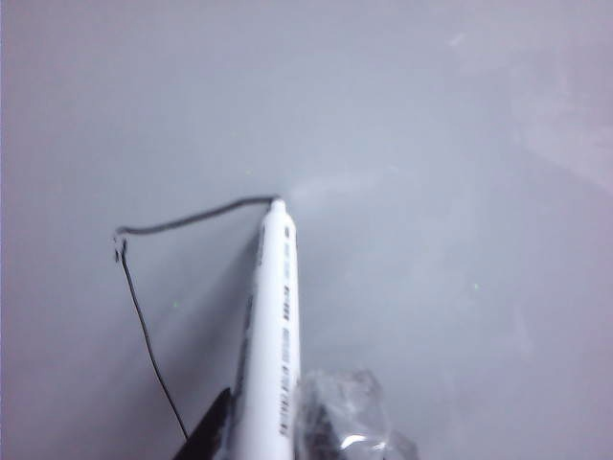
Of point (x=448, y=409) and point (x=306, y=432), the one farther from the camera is point (x=448, y=409).
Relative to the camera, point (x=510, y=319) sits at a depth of 18.5 centimeters.
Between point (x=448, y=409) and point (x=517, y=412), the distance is 3.0 centimeters.
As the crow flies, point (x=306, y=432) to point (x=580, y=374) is 15.9 centimeters.
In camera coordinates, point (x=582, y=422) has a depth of 19.4 centimeters.
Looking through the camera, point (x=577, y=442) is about 19.7 centimeters away.
